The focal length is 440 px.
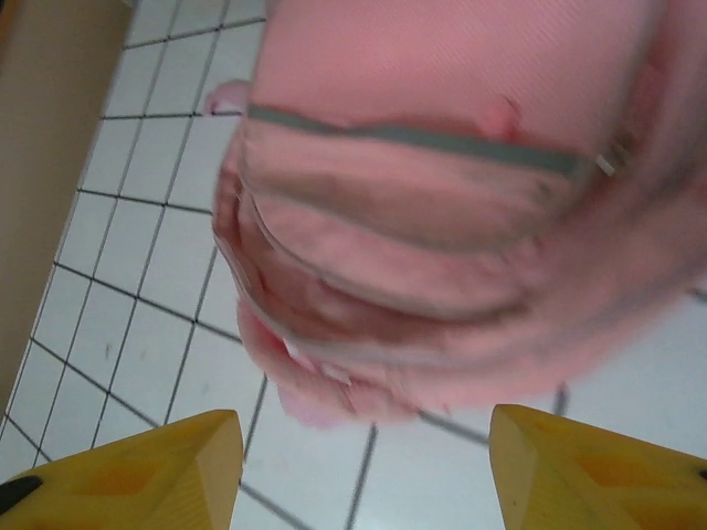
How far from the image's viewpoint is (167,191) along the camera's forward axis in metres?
0.456

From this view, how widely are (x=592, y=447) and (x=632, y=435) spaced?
174mm

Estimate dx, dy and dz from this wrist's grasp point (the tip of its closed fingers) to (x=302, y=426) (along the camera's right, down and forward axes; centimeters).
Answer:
(-3.8, 7.7, 21.5)

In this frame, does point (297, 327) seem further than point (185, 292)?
No

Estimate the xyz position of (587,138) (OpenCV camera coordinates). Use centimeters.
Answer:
(9.3, -5.2, 17.3)

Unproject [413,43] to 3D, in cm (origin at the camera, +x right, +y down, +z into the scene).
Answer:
(3.1, -11.5, 22.1)

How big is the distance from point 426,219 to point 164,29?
1.655 feet

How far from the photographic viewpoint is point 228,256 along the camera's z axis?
28.7 centimetres

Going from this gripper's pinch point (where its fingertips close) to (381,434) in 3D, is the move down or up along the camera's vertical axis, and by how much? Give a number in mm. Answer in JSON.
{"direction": "down", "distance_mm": 70}

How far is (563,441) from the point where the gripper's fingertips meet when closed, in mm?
40

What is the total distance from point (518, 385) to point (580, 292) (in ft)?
0.160

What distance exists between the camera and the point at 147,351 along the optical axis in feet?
1.377

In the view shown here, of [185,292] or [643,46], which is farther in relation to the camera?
[185,292]

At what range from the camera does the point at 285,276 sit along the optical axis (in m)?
0.266

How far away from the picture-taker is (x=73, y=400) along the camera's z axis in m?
0.472

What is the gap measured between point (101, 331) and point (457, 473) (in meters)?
0.405

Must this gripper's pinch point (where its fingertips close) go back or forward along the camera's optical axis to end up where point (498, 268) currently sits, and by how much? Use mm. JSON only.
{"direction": "forward", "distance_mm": 86}

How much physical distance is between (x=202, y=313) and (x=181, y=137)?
201mm

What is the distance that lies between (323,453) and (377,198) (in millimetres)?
180

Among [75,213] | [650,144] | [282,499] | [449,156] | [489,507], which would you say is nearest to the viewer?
[650,144]

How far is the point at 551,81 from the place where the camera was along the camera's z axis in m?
0.181

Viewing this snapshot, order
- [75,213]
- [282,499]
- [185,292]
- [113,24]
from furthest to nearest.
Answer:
[113,24], [75,213], [185,292], [282,499]

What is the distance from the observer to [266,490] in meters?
0.313

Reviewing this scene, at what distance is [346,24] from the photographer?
0.246m

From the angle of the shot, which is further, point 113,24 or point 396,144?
point 113,24

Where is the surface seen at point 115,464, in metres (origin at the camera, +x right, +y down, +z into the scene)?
(-0.039, 0.032, 0.071)

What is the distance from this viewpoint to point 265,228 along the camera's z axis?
0.278 meters
